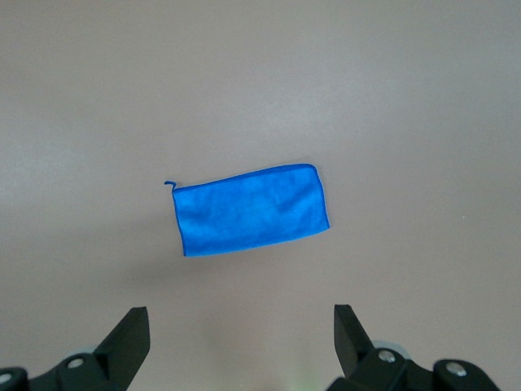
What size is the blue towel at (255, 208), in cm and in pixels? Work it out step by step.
Real size ≈ 29.4 cm
Endpoints: (177, 219), (323, 199)
Size in the image = √((323 − 177)² + (219 − 199)²) = 147 px
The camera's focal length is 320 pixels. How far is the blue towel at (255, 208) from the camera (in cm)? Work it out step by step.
Depth = focal length × real size ÷ size in the image = 320 × 29.4 ÷ 147 = 64.0 cm
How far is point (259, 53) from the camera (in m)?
0.59
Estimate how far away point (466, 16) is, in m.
0.58
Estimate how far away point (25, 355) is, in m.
0.67
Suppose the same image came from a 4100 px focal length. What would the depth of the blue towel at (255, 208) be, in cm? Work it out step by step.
Depth = focal length × real size ÷ size in the image = 4100 × 29.4 ÷ 147 = 820.0 cm
